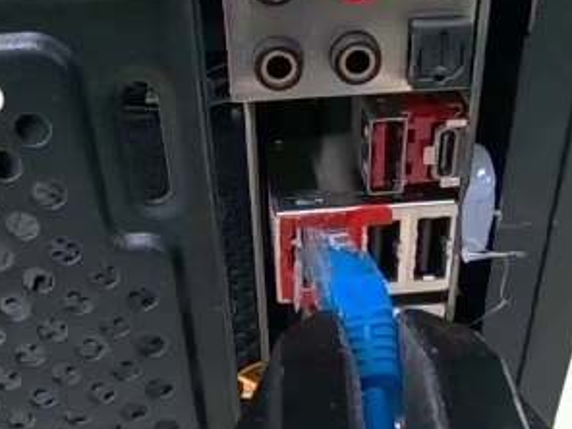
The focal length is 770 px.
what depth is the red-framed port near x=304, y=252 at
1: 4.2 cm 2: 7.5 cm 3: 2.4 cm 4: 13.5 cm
4
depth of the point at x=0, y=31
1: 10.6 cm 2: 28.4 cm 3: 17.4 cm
1
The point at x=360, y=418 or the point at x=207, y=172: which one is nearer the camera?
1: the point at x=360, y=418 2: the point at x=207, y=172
1
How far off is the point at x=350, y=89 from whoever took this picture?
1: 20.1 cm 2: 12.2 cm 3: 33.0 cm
2
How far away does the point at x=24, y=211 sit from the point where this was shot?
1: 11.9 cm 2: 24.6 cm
1
